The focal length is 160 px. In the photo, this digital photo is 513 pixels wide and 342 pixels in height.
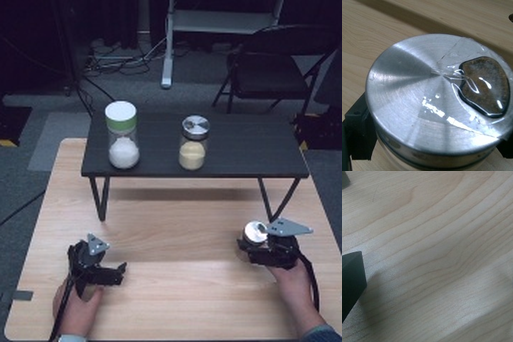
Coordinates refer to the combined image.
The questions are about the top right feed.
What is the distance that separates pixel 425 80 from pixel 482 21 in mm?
250

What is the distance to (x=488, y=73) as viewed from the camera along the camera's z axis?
76 millimetres

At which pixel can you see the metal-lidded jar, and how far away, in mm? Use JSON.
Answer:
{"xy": [442, 96], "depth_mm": 68}

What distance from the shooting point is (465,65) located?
0.258 feet

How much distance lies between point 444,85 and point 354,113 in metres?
0.043

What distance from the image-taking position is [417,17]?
10.58 inches

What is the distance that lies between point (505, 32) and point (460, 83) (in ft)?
0.764

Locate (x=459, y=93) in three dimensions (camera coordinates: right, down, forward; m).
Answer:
(0.014, 0.003, 0.070)

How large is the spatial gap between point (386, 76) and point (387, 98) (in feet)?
0.038

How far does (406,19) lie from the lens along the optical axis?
264mm

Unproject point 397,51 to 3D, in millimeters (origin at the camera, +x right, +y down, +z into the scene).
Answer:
(-16, -18, 80)

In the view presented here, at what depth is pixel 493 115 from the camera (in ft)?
0.215

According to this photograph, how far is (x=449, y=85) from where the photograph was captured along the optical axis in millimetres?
72

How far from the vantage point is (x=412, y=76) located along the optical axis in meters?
0.073

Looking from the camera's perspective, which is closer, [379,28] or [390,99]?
[390,99]

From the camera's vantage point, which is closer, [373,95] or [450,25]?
[373,95]

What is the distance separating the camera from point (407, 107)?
0.212ft

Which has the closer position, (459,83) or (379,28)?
(459,83)
